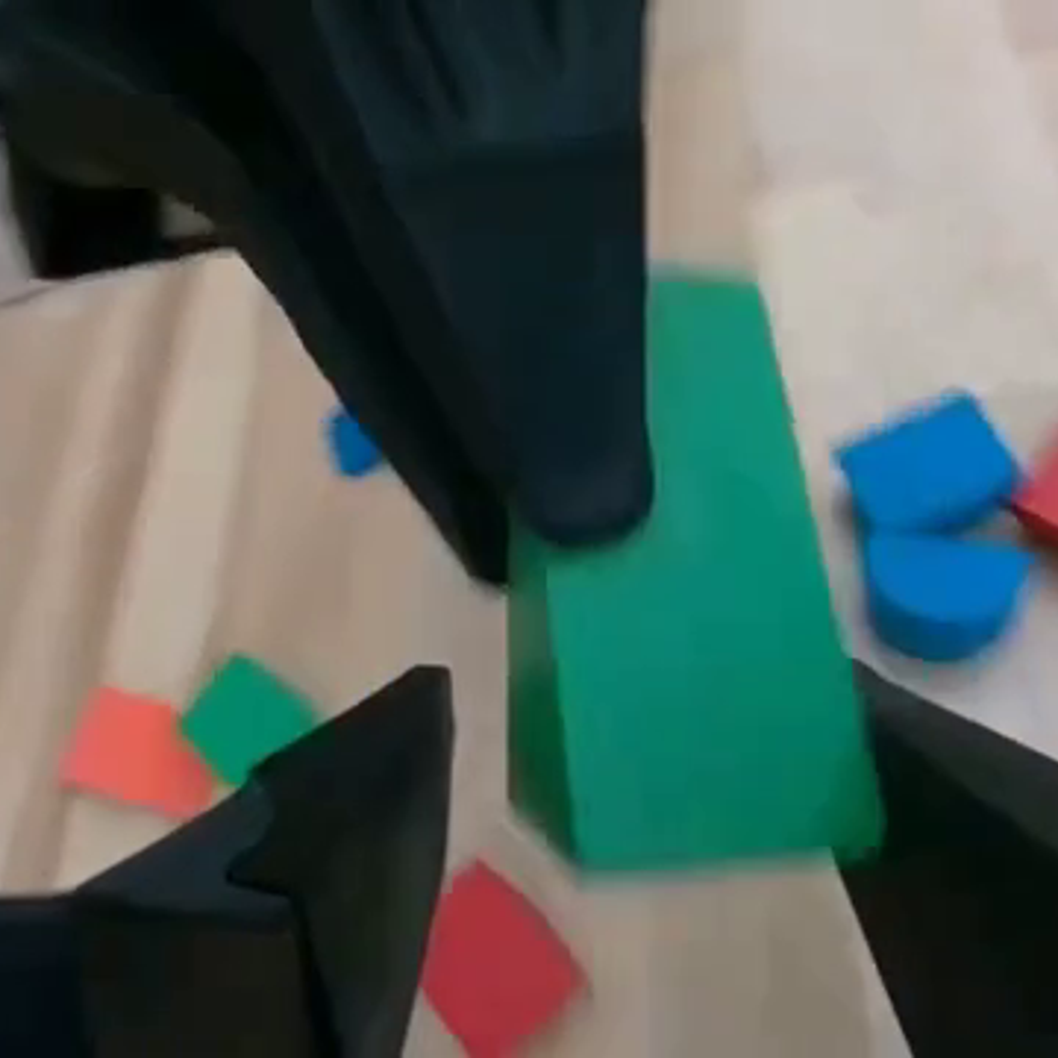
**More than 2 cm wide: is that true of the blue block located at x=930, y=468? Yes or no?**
Yes

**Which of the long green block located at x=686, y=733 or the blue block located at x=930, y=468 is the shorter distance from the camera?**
It's the long green block.

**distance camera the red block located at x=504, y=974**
Depth: 8.7 in.

